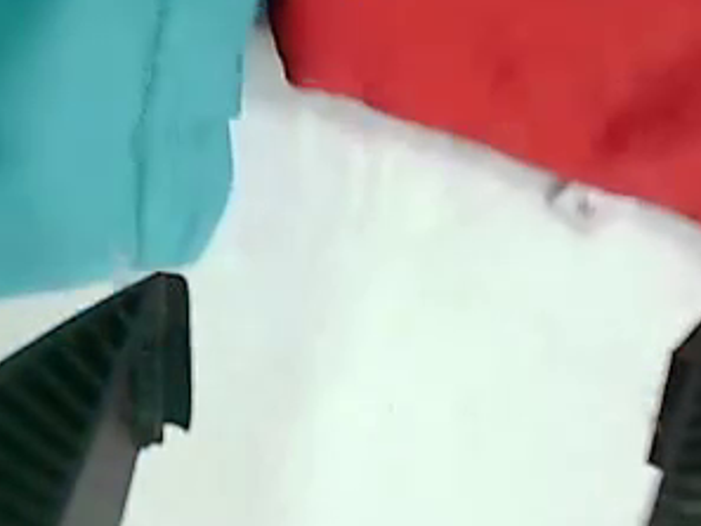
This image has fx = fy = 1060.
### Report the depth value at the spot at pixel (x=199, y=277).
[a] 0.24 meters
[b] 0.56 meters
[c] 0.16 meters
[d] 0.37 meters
[a] 0.24 meters

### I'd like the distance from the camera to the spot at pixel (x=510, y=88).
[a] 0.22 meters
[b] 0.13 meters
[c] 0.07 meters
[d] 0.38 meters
[a] 0.22 meters

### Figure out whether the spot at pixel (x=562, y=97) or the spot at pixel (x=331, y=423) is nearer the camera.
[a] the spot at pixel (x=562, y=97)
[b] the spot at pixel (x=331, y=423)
[a] the spot at pixel (x=562, y=97)

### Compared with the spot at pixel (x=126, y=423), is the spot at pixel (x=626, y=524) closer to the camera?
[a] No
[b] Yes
[a] No

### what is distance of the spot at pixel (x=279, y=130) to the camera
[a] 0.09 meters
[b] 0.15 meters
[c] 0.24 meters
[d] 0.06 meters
[c] 0.24 meters

